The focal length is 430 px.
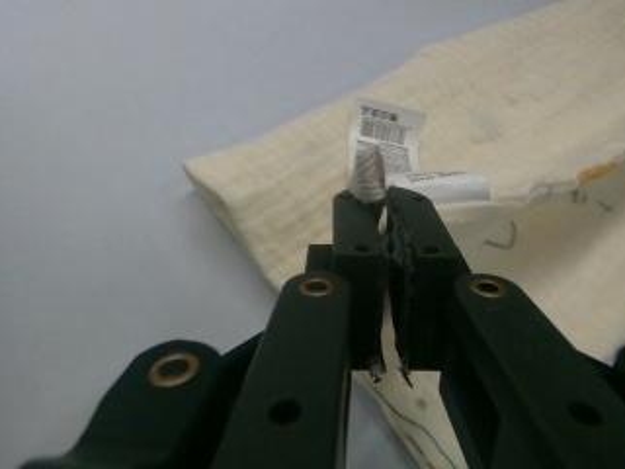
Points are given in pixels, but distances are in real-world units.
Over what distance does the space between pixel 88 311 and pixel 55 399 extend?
0.091 ft

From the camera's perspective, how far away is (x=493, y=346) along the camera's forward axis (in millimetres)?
60

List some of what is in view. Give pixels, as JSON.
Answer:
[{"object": "white barcode tag", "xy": [387, 133]}]

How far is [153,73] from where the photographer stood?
8.94 inches

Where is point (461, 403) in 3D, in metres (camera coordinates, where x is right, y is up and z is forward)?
(0.027, -0.030, 0.073)

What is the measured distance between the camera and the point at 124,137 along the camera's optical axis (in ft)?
0.644

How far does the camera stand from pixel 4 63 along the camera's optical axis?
0.227 meters

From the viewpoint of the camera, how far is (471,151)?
0.646 feet

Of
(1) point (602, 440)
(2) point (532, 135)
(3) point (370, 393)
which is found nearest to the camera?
(1) point (602, 440)

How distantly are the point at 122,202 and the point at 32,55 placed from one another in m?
0.121

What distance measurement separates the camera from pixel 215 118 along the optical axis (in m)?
0.207

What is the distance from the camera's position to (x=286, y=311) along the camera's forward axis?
0.072 metres

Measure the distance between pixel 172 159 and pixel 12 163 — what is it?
0.063m

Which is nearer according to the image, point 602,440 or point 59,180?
point 602,440

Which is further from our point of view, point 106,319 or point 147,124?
point 147,124

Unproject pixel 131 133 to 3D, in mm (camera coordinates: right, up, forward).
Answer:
(-81, 45, 198)

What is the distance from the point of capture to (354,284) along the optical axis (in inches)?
3.36

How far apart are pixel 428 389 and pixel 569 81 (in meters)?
0.217
